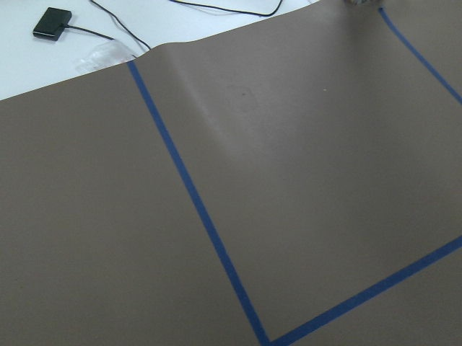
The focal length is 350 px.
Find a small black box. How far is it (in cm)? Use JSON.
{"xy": [50, 21], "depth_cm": 65.1}
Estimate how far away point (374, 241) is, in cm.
40.4
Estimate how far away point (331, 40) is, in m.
0.549
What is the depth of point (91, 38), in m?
0.651
